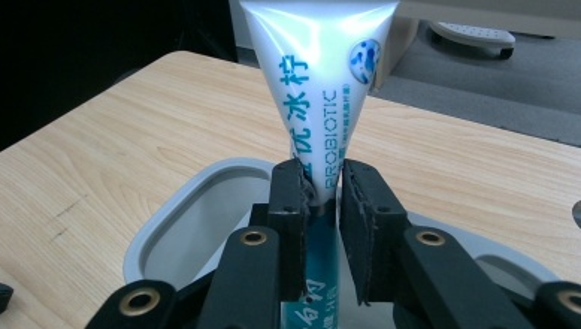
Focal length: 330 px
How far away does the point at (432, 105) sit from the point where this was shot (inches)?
51.3 inches
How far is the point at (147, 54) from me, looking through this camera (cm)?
157.1 centimetres
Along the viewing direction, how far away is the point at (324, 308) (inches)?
3.9 inches
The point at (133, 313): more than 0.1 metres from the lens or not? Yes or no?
no
